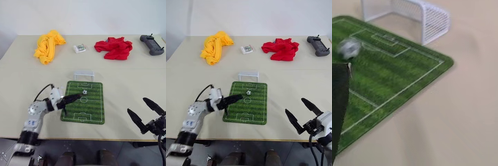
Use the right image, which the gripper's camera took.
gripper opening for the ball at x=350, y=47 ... 2.8 centimetres
